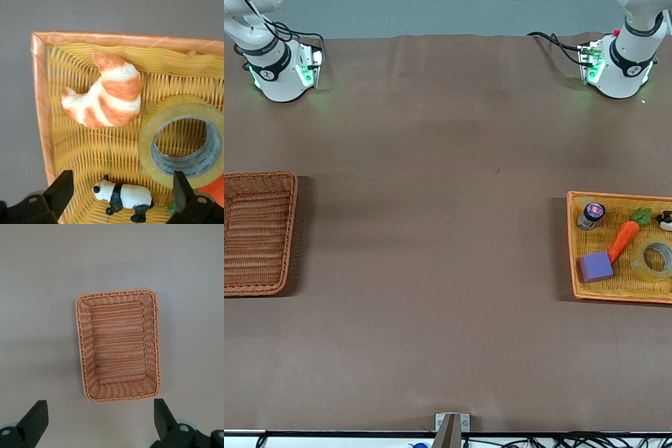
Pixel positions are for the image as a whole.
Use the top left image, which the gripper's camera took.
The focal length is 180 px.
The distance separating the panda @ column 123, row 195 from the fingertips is 4.3 in.
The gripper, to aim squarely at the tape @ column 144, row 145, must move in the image up.
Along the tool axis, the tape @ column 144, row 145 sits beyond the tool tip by 2.0 in.
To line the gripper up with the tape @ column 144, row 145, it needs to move 0.9 in right.
